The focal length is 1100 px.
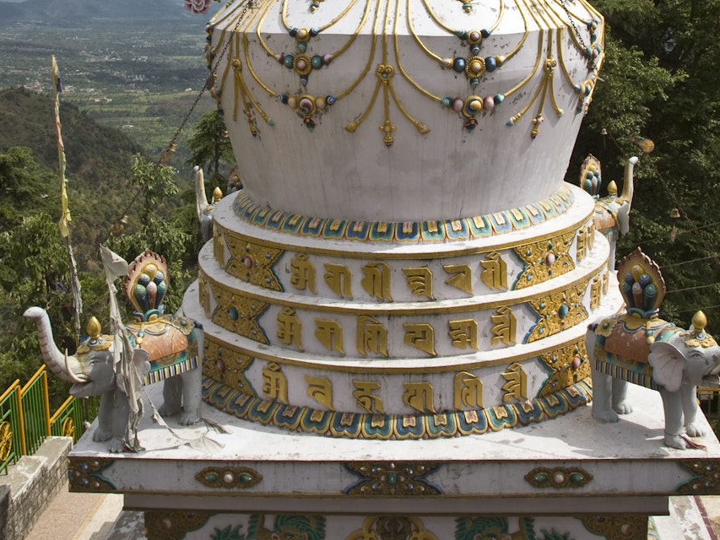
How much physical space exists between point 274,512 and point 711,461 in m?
3.10

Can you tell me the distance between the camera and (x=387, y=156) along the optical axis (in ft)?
25.8

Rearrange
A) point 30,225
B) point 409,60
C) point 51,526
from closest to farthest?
point 409,60, point 51,526, point 30,225

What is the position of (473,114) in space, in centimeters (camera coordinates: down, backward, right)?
(-108, -771, 79)

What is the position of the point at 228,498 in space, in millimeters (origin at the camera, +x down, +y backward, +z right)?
(1648, -7944, -951)

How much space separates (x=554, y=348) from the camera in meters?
8.42

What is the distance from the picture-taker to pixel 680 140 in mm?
19093

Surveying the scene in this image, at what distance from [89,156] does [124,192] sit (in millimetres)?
7245

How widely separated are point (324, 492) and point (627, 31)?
44.6ft

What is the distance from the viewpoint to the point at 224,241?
351 inches

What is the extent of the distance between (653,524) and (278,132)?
455 centimetres

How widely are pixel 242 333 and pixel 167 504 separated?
145cm

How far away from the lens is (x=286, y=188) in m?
8.46

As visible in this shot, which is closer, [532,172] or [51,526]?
[532,172]

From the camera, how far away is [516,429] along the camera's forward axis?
8.20 meters

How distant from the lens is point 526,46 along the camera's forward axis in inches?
305

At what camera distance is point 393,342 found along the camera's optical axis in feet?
26.4

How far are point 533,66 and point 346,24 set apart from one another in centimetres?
135

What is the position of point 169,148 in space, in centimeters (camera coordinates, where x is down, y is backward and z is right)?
(-108, -970, -168)

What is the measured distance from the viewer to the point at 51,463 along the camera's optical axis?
10821 millimetres

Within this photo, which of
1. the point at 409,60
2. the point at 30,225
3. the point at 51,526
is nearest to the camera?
the point at 409,60

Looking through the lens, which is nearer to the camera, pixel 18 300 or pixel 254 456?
pixel 254 456
